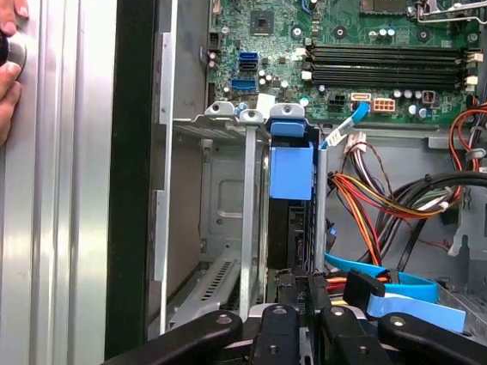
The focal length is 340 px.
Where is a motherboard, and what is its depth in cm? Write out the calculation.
Location: (318, 30)
Edge pixels: (210, 39), (478, 39)
Size in pixels = 478 - 210 = 268 px
Actual size ≈ 24.1 cm
Distance from the camera = focal length · actual size / size in pixels = 340 · 24.1 / 268 = 30.6 cm
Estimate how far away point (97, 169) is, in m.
0.337
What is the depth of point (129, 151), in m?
0.158
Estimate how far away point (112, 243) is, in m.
0.158
